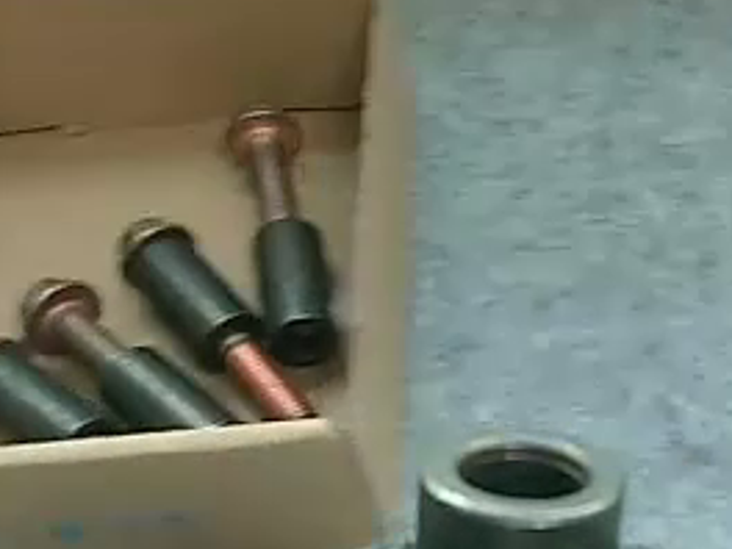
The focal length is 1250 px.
How far is the cardboard box at (x=26, y=500) to the spot at (x=417, y=34)?
A string stretched from the cardboard box at (x=26, y=500) to the spot at (x=417, y=34) would measure 193mm.
Looking at this photo, what's the depth of the cardboard box at (x=26, y=500)?
Seen from the camera, the cardboard box at (x=26, y=500) lies at a depth of 255mm.
At what distance from the camera does the spot at (x=264, y=101) appear?
The spot at (x=264, y=101) appears at a camera distance of 364mm.
